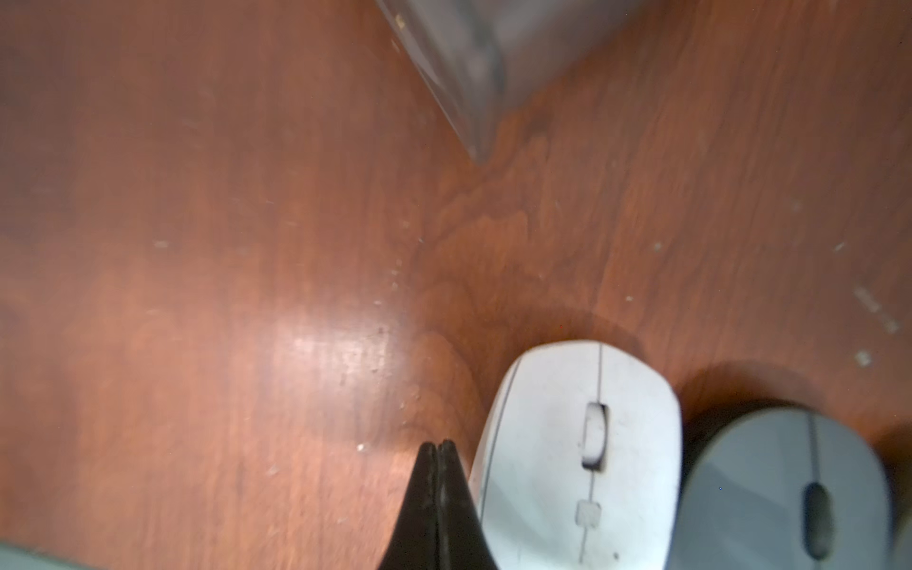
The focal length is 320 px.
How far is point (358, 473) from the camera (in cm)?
12.4
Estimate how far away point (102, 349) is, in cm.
12.3
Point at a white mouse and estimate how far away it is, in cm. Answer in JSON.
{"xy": [574, 479], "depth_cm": 8.9}
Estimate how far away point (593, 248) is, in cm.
10.7
